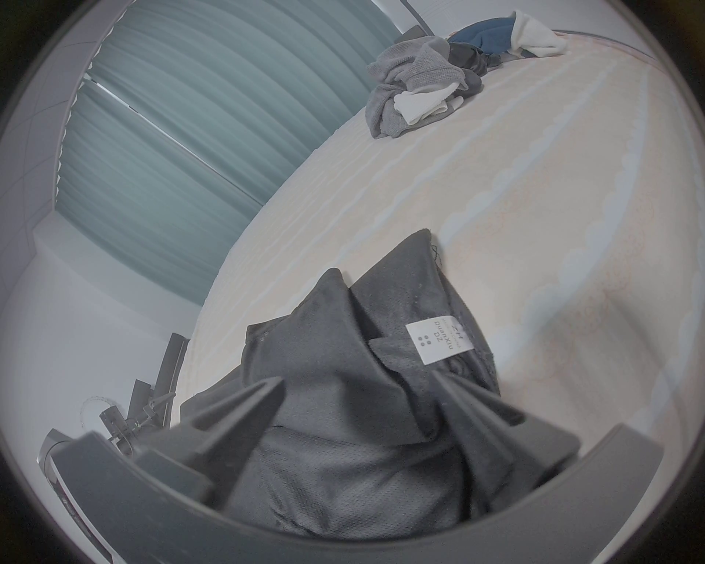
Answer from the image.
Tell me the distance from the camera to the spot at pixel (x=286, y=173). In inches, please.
about 51.0 inches

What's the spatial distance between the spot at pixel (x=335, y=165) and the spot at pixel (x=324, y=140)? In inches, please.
about 42.5 inches

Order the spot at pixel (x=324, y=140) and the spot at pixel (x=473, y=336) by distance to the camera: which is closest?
the spot at pixel (x=473, y=336)

